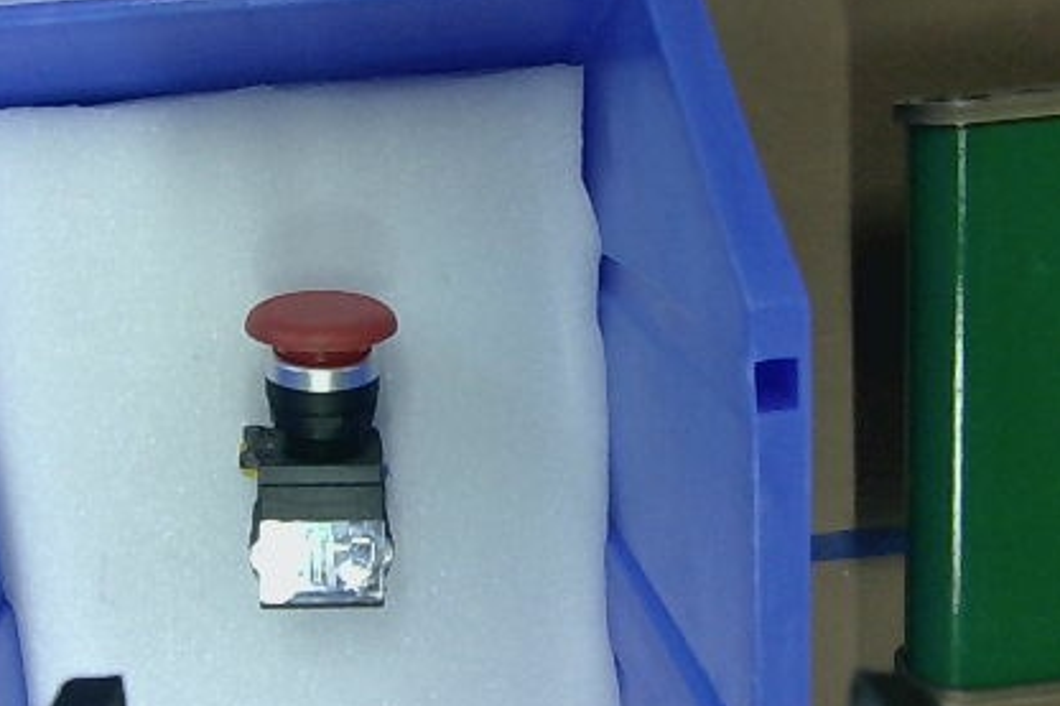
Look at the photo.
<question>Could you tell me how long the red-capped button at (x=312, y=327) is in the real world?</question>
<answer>Maybe 1.5 in.</answer>
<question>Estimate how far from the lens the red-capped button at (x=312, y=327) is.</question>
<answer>Roughly 11.3 in from the viewpoint.</answer>
